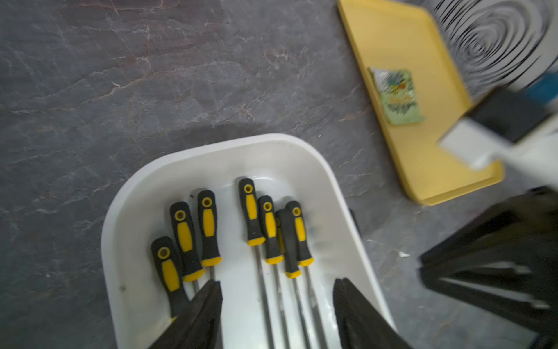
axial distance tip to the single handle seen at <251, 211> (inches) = 3.6
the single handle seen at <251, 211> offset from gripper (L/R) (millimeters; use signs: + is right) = -24
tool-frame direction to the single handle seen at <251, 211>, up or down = down
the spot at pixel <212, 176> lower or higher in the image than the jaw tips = higher
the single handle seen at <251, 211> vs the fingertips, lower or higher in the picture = higher
